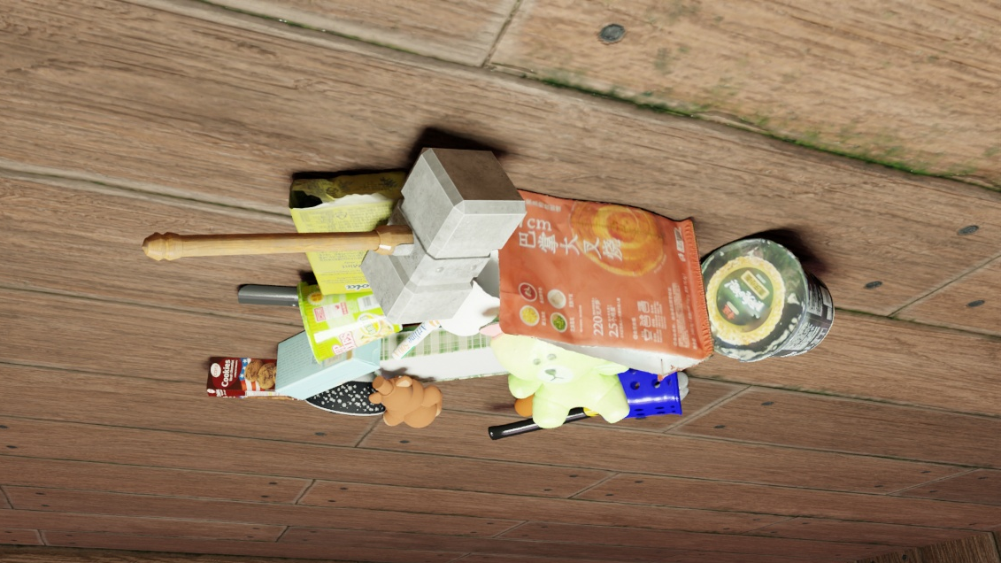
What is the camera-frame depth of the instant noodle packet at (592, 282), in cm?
81.3
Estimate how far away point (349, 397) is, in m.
1.15
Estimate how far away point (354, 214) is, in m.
0.83
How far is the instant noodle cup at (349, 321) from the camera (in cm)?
96.2
